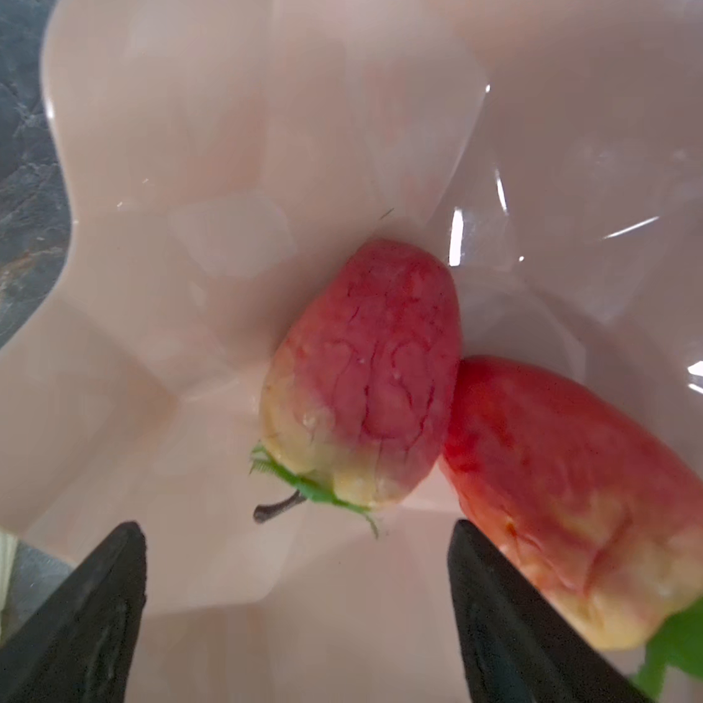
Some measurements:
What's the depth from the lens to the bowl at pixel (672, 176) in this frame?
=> Estimated at 10.6 cm.
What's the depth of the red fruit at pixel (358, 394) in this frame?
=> Estimated at 10.7 cm.
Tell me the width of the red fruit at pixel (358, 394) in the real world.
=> Close to 5.0 cm.
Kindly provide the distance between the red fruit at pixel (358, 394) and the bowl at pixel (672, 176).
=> Estimated: 9.5 cm.
